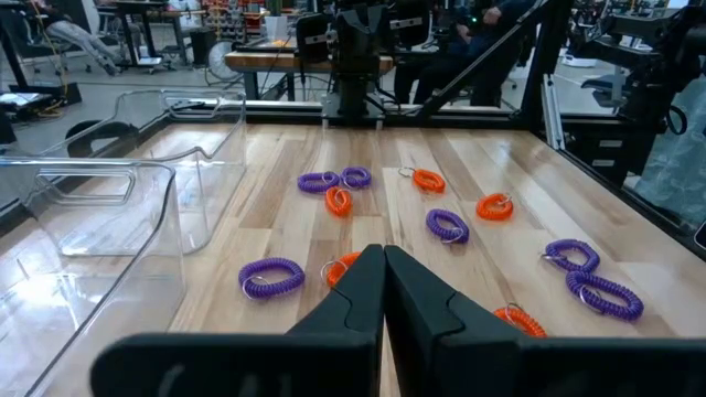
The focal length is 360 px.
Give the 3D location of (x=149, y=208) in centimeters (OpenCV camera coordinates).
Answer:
(-17.7, 0.6, 30.4)

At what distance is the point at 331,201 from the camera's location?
1.408ft

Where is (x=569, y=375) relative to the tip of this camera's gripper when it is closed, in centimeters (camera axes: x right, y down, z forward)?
(1.2, -0.1, -7.3)

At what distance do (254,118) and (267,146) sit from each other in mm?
138

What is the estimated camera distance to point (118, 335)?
0.830 ft

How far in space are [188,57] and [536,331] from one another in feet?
14.22

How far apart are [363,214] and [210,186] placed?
210 millimetres

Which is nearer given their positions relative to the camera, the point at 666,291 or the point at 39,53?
the point at 666,291

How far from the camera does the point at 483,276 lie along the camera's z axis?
32.6cm

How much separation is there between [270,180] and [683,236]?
488 millimetres

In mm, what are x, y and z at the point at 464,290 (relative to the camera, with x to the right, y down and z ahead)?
(94, 76, 309)

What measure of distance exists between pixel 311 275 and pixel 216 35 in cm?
402.3

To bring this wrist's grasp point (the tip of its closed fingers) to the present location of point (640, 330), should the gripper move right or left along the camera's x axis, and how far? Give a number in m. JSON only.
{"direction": "right", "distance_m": 0.210}

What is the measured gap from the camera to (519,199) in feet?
1.51

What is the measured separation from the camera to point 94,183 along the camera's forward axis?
29.0cm

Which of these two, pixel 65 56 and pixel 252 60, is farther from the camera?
pixel 65 56

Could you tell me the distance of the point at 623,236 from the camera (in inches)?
15.40

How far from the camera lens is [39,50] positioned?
3233mm

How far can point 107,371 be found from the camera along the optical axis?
0.04 m

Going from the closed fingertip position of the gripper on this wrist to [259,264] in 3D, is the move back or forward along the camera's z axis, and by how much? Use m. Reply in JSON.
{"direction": "forward", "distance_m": 0.214}

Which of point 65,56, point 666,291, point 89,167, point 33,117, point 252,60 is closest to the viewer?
point 89,167

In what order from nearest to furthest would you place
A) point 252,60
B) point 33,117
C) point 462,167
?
point 462,167 → point 252,60 → point 33,117

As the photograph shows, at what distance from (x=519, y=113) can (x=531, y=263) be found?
1.488 feet

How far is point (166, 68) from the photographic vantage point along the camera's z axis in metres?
4.01

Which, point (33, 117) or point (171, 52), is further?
point (171, 52)

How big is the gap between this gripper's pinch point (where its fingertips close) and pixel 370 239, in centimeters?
26.3

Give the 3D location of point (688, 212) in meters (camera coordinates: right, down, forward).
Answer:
(2.061, 0.060, 2.189)
